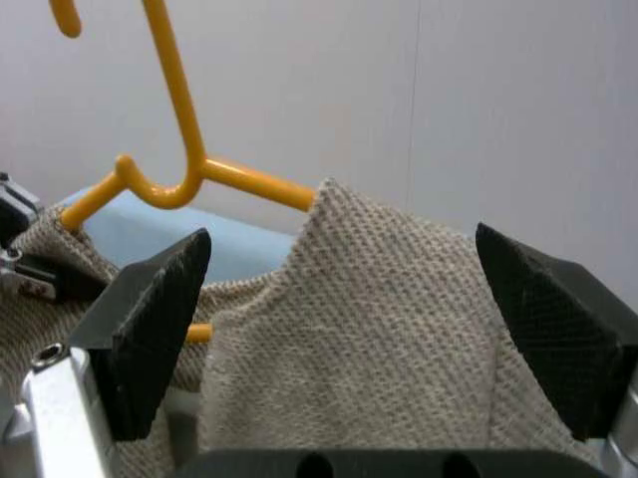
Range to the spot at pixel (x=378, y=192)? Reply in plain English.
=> From the viewpoint of this photo, the spot at pixel (x=378, y=192) is 0.694 m away.
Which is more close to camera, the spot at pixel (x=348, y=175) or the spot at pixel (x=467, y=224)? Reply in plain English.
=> Comparing the spot at pixel (x=348, y=175) and the spot at pixel (x=467, y=224), the smaller distance from the camera belongs to the spot at pixel (x=467, y=224).
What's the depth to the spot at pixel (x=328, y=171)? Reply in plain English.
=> The z-distance from the camera to the spot at pixel (x=328, y=171) is 0.733 m.
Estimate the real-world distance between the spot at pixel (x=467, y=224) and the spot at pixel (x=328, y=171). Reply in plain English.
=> Measured in 3D, the distance from the spot at pixel (x=467, y=224) to the spot at pixel (x=328, y=171) is 0.300 m.
